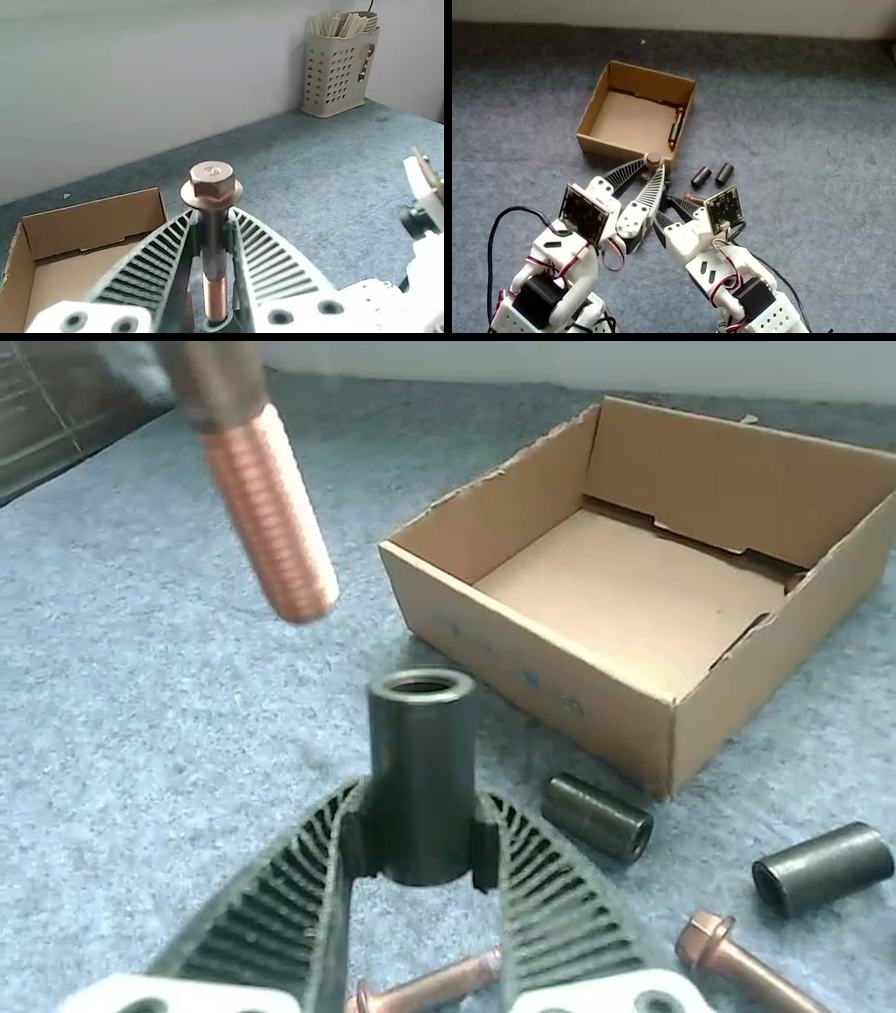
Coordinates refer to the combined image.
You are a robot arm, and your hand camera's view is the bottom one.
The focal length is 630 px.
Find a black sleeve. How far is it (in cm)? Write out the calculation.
Location: (420, 761)
Edges: (421, 667), (421, 886)
Apparent span = 886 - 667 = 219 px
True span: about 4.0 cm
Depth = focal length * true span / apparent span = 630 * 4.0 / 219 = 11.5 cm
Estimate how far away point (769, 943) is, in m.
0.183
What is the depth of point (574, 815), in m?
0.210
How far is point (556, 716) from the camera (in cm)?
24.5
